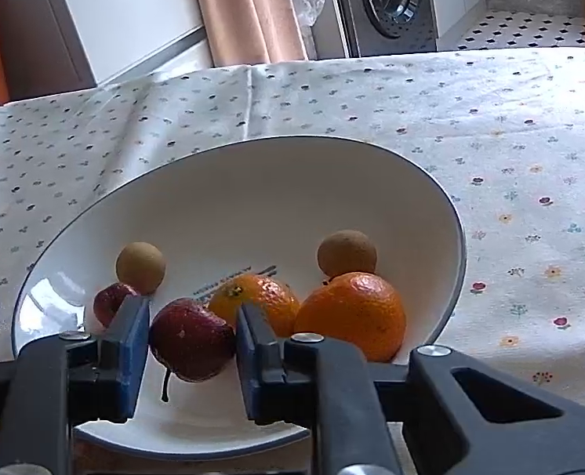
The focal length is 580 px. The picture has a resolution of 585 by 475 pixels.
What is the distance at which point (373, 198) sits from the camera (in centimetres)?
29.7

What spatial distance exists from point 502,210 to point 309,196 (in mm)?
108

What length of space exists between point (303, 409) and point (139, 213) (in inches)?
9.83

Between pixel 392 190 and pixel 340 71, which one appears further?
pixel 340 71

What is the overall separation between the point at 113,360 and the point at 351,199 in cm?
21.9

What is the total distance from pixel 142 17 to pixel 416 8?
121.7cm

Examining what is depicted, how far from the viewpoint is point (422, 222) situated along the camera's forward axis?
267 mm

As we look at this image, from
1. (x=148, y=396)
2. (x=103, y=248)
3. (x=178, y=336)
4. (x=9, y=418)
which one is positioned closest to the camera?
(x=9, y=418)

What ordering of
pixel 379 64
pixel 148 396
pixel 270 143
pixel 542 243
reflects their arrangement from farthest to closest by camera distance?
pixel 379 64 > pixel 270 143 > pixel 542 243 > pixel 148 396

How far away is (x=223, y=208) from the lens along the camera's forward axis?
331 mm

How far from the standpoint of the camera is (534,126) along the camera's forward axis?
36.2cm

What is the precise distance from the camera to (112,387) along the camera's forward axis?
9.3 centimetres

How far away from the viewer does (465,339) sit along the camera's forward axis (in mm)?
243

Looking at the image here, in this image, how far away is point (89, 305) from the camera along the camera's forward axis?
290 millimetres

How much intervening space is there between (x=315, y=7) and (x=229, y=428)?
1.50m

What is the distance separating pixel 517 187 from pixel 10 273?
0.32m

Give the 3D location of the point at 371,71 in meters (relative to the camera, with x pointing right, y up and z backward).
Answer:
(0.071, 0.141, -0.491)

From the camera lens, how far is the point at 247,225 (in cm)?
32.3

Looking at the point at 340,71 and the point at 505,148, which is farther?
the point at 340,71

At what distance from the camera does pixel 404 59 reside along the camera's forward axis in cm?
50.0

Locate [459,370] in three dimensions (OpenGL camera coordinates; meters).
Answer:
(0.027, -0.021, -0.089)

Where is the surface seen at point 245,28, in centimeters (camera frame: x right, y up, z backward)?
(-10.2, 48.3, -129.4)

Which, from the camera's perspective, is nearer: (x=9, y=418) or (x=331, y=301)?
(x=9, y=418)
